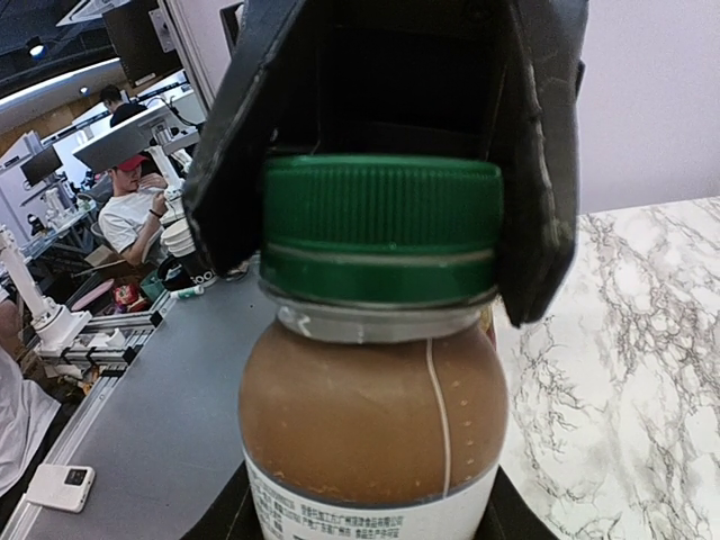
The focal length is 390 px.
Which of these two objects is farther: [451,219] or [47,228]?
[47,228]

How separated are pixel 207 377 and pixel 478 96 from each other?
580mm

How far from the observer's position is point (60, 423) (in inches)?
26.94

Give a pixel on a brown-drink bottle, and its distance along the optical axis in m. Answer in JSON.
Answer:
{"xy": [365, 422], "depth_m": 0.052}

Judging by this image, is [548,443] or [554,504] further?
[548,443]

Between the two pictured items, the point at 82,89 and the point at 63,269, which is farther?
the point at 82,89

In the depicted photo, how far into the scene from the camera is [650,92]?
500 mm

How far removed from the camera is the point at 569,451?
1.000 ft

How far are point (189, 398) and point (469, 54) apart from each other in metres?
0.583

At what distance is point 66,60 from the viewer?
3.380 meters

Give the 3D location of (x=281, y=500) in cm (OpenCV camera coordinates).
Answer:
(-1.1, 3.9, 5.6)

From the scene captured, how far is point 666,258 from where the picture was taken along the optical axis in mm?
453

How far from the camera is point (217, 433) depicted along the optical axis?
1.531 feet

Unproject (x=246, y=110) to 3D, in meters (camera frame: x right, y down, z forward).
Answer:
(-0.016, -0.024, 0.054)

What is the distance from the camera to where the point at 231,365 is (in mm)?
576

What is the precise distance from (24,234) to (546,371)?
3721 millimetres

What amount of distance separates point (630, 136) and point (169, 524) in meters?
0.930

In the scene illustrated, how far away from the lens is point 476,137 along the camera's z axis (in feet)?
0.362
